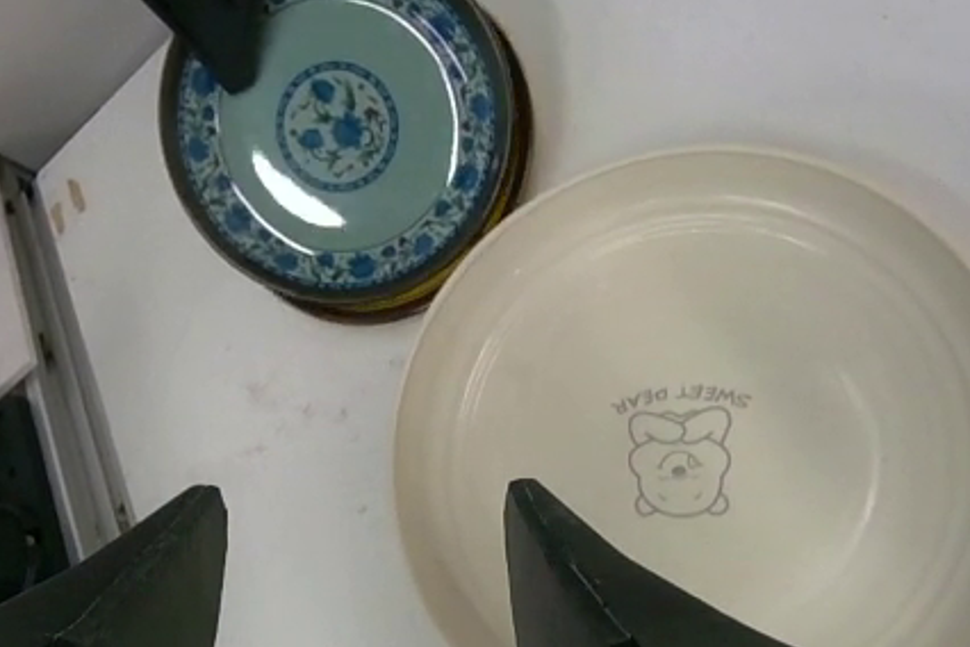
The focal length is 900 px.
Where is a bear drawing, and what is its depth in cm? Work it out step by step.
Location: (677, 459)
Edges: (679, 413), (679, 516)
Size in the image = 516 - 413 = 103 px
Actual size: about 3.4 cm
Depth = focal length * actual size / size in the image = 900 * 3.4 / 103 = 29.7 cm
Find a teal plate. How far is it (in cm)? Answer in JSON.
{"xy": [338, 178], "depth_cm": 37.4}
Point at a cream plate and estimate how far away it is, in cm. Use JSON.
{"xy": [722, 345], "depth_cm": 29.7}
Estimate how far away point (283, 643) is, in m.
0.376
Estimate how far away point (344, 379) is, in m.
0.396
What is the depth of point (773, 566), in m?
0.274
